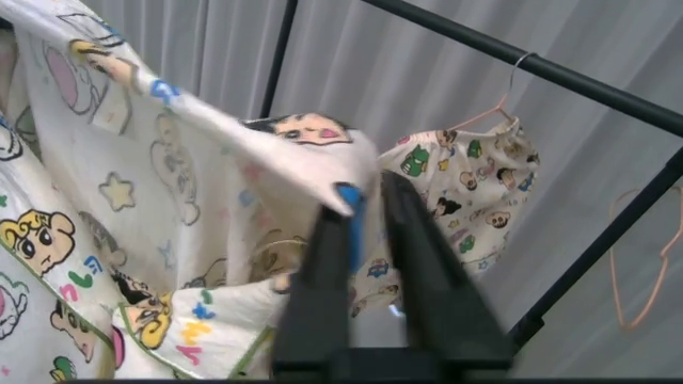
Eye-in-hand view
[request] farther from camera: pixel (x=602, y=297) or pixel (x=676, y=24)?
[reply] pixel (x=602, y=297)
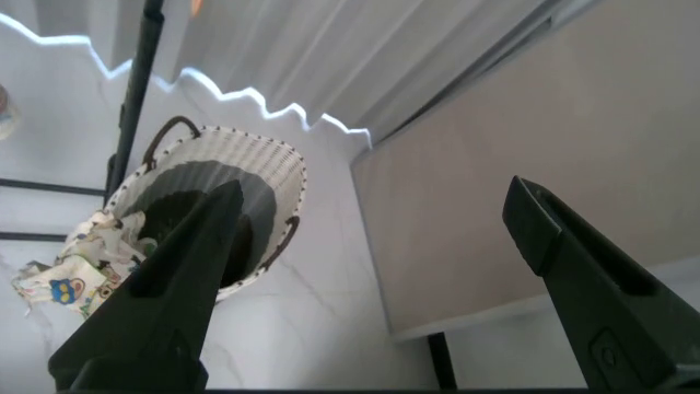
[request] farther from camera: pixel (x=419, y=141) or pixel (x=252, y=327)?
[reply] pixel (x=419, y=141)
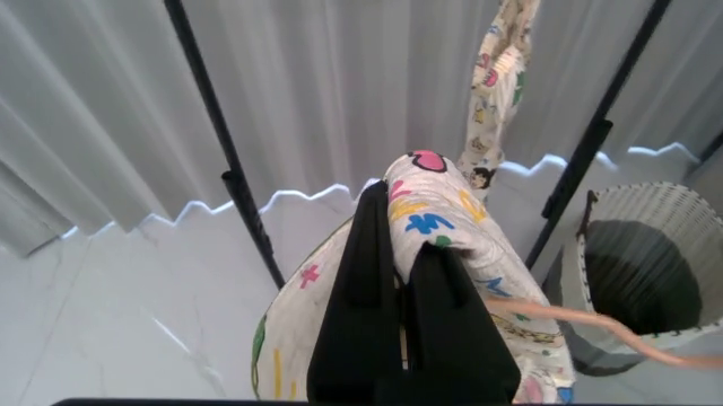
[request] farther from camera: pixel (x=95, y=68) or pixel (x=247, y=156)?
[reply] pixel (x=247, y=156)
